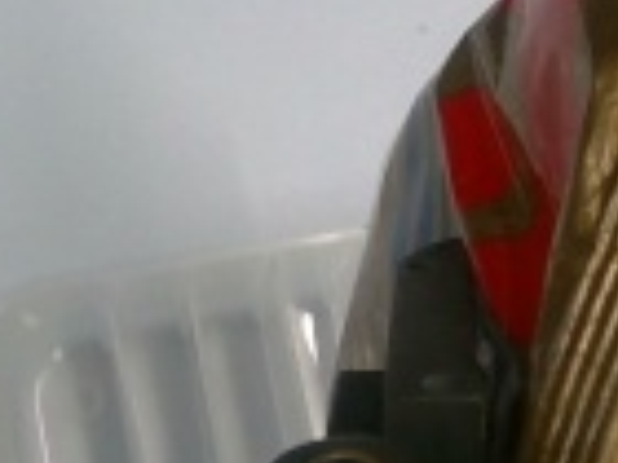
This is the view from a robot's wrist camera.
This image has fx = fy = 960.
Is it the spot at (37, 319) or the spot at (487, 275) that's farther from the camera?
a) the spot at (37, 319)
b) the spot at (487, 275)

a

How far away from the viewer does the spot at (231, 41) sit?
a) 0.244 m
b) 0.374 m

b

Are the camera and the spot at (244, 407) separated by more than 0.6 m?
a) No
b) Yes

a

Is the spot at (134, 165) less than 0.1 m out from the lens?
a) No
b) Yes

a

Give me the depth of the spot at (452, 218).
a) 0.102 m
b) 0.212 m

a

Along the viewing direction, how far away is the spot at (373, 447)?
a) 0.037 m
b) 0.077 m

b

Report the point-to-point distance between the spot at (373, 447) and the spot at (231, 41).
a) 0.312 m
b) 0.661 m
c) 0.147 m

a

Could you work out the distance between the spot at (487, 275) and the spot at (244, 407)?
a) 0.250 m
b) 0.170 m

a

